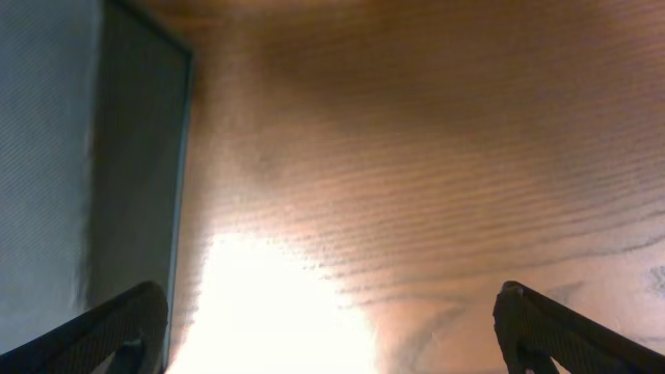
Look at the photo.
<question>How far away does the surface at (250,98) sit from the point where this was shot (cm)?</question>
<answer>About 17.9 cm</answer>
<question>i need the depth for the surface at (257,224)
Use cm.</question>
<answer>About 18.8 cm</answer>
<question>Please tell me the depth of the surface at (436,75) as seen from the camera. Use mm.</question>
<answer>About 186 mm</answer>
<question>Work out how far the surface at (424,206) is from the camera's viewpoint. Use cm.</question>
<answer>About 19.5 cm</answer>
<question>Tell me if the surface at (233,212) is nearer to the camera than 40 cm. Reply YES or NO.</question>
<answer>YES</answer>
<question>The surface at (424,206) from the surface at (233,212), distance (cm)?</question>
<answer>About 10.8 cm</answer>
